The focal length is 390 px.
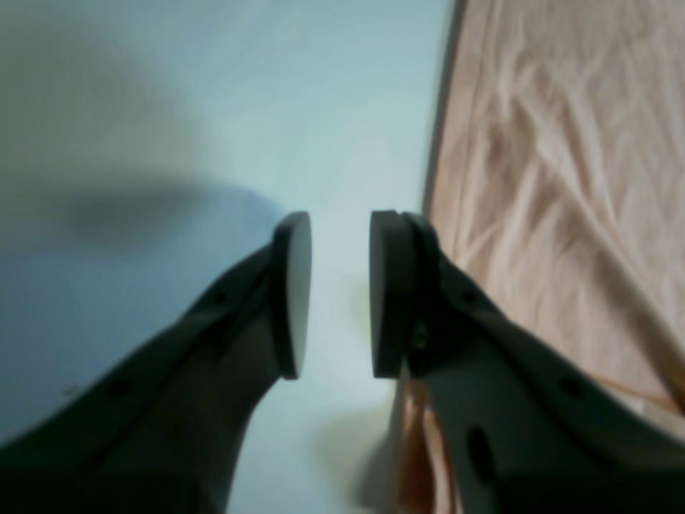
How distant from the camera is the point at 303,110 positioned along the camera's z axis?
146mm

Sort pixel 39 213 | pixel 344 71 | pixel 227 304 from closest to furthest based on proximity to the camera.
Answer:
pixel 227 304, pixel 39 213, pixel 344 71

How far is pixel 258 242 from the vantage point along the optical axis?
13.5cm

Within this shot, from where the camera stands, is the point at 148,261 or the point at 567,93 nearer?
the point at 148,261

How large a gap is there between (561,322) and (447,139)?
0.343 feet

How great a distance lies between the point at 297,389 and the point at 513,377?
88 millimetres

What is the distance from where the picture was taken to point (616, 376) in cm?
19.7

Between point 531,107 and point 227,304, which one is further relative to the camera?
point 531,107

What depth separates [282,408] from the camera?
132mm

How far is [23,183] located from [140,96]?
0.043 meters

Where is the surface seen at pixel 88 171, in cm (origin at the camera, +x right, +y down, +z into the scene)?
(-7.6, -2.6, 11.8)

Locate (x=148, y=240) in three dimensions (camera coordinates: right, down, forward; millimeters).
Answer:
(-60, -5, 122)

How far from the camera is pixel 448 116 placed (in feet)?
0.559

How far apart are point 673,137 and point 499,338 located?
0.842ft

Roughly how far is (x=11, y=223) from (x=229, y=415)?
8.6cm

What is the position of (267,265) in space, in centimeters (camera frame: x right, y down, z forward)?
(-1.8, 0.2, 9.6)

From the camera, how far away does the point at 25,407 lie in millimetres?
106

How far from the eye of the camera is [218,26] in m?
0.137

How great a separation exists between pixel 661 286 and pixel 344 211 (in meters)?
0.200

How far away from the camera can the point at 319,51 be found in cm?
15.1

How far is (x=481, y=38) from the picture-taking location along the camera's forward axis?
18.2cm

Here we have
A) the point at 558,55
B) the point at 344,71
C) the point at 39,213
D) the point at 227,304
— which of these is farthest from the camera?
the point at 558,55
